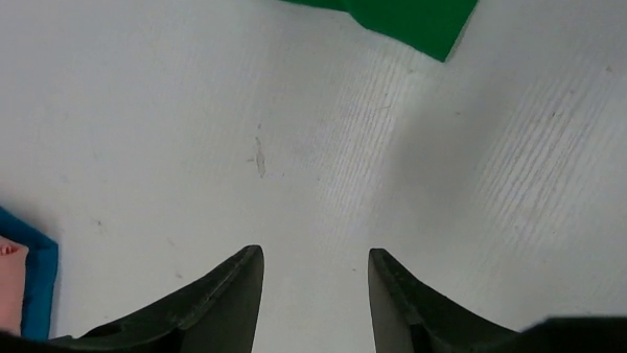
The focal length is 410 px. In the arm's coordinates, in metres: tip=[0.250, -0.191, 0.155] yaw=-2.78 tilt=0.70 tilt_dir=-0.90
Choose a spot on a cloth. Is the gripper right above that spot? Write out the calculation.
Cloth: pixel (43, 249)
Spot straight below the gripper: (373, 189)
Error right in the picture ≈ -0.304 m
Error up in the picture ≈ -0.070 m
Picture right, in the arm's axes = (cos(yaw), sin(yaw)) = (cos(-2.78), sin(-2.78)) = (-0.935, -0.354)
Picture up, in the arm's axes = (-sin(yaw), cos(yaw)) = (0.354, -0.935)
Move = error right × picture right + error up × picture up = -0.304 × (-0.935, -0.354) + (-0.070) × (0.354, -0.935) = (0.259, 0.173) m
Target = tip + move = (0.250, -0.191) + (0.259, 0.173) = (0.509, -0.018) m
Length of the move = √(0.259² + 0.173²) = 0.311 m
Lined up (within 0.02 m)? 0.311 ≥ 0.02, so no
